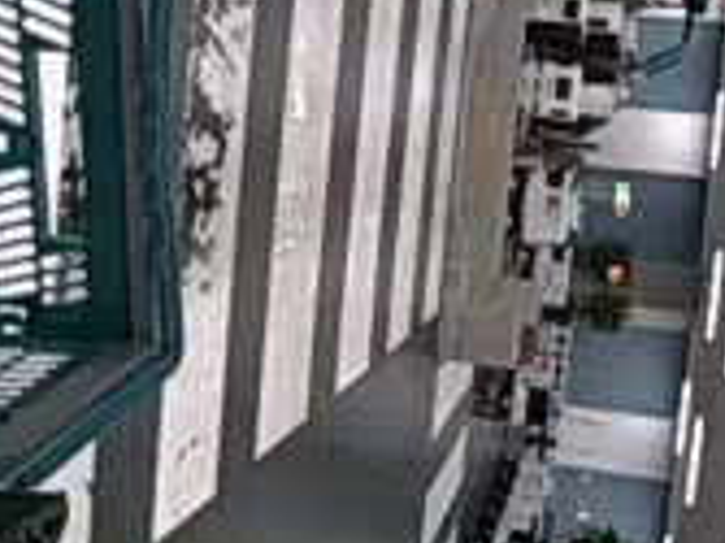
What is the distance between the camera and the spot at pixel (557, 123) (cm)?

1008.5 centimeters

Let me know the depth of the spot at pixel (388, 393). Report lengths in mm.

5361 millimeters

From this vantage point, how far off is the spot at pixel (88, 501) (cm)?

226.5 centimeters

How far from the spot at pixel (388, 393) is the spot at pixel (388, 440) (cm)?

33.7 centimeters

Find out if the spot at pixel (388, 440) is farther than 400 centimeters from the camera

yes

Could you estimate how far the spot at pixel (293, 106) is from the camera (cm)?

323.3 centimeters

